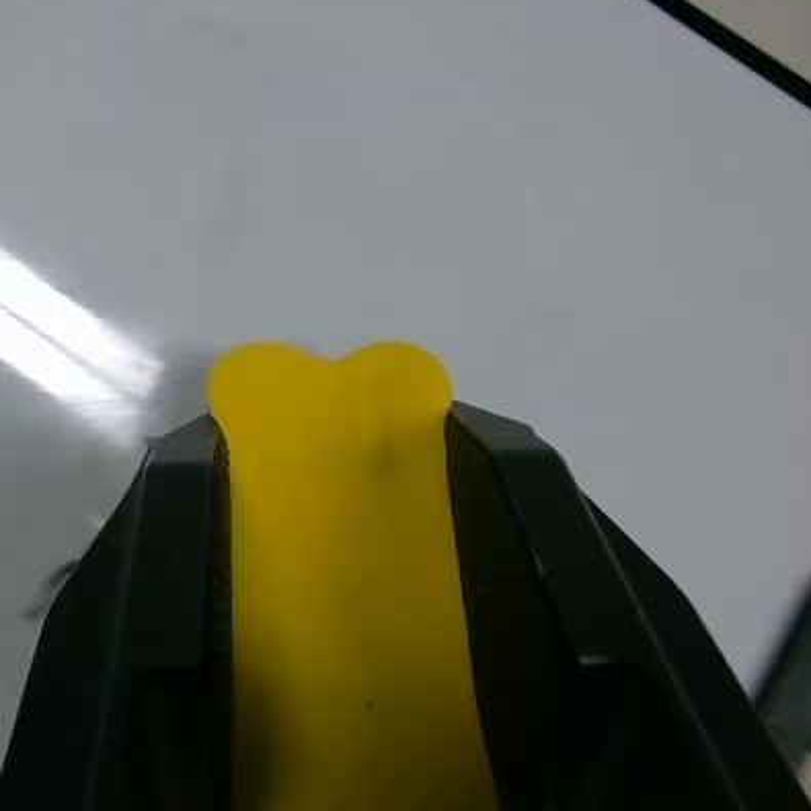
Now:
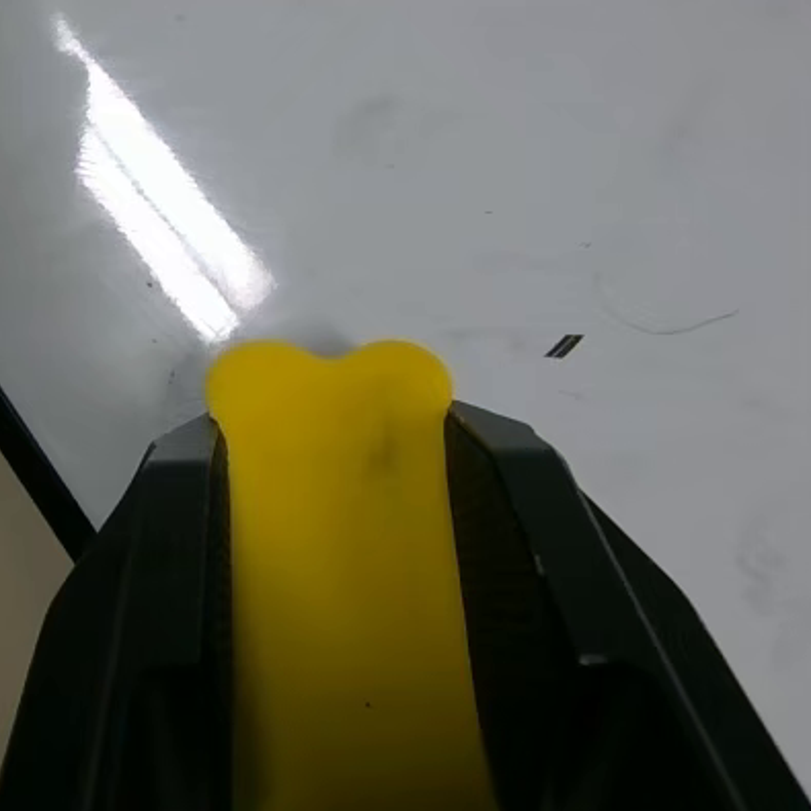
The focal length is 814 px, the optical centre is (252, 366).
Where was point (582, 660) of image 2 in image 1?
on the gripper
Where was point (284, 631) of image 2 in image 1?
moved
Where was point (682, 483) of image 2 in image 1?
hidden
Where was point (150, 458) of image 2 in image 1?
on the gripper
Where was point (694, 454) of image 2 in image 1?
hidden
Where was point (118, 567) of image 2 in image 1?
on the gripper
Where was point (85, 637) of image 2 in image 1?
on the gripper
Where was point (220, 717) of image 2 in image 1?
on the gripper
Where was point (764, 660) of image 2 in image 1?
hidden
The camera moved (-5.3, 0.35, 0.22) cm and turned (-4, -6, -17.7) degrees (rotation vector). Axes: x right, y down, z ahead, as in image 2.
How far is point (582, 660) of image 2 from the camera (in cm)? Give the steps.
Same point in image 1: it moves with the camera, so can't triangulate
Estimated depth ≈ 6.1 cm
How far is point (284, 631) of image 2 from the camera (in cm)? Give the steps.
Same point in image 1: it moved, so can't triangulate
Estimated depth ≈ 8.3 cm
